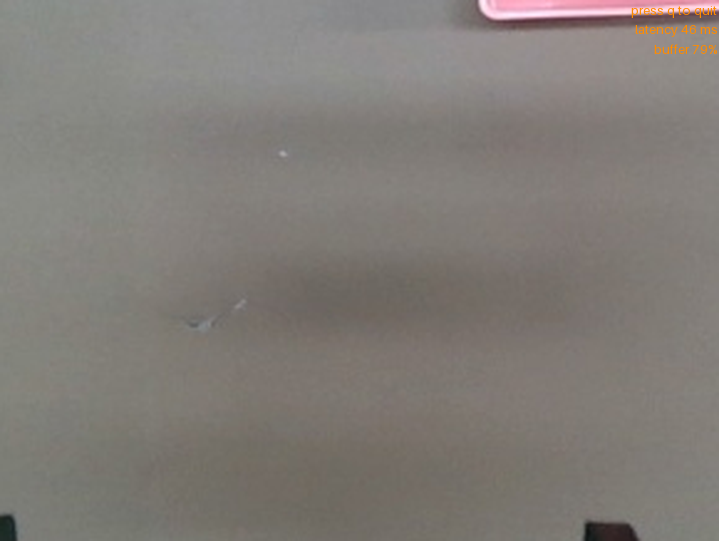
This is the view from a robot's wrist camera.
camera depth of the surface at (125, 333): 0.557 metres
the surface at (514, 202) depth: 0.531 metres
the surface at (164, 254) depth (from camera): 0.542 metres
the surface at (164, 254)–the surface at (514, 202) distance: 0.198 metres
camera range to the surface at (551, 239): 0.537 metres
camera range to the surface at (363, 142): 0.522 metres
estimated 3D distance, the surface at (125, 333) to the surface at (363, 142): 0.176 metres
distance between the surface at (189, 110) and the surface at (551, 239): 0.212 metres
